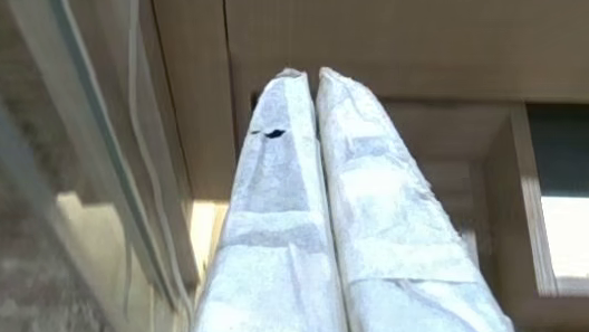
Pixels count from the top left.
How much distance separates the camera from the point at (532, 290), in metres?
0.683 m
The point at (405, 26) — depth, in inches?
23.4 in
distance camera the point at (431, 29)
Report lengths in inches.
23.6 in
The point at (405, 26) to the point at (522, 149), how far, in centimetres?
20.1 cm
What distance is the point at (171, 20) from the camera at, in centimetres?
58.5 cm
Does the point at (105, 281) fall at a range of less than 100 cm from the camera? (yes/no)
yes
